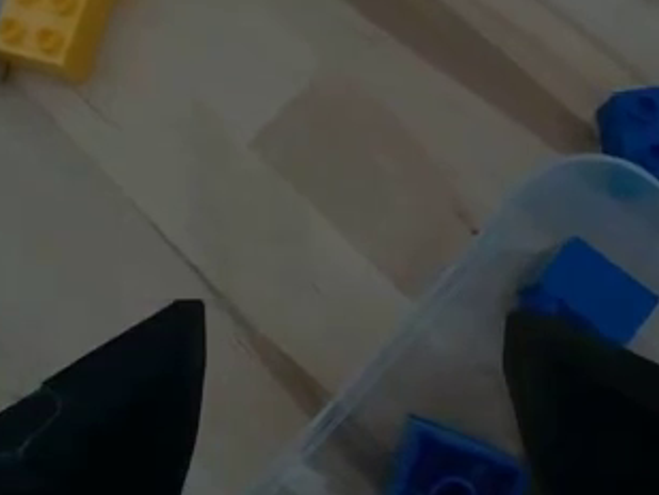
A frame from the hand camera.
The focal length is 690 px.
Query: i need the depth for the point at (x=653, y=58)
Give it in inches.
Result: 10.2 inches
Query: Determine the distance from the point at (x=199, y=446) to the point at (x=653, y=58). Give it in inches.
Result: 8.7 inches
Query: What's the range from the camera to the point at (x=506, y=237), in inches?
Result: 10.0 inches
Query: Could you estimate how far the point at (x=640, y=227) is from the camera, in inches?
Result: 10.0 inches
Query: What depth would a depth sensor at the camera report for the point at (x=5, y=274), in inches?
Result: 10.2 inches
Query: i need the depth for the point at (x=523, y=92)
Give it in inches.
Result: 10.2 inches
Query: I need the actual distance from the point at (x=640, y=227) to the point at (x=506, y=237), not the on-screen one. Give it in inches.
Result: 1.9 inches
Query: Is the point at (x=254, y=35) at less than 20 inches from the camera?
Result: yes
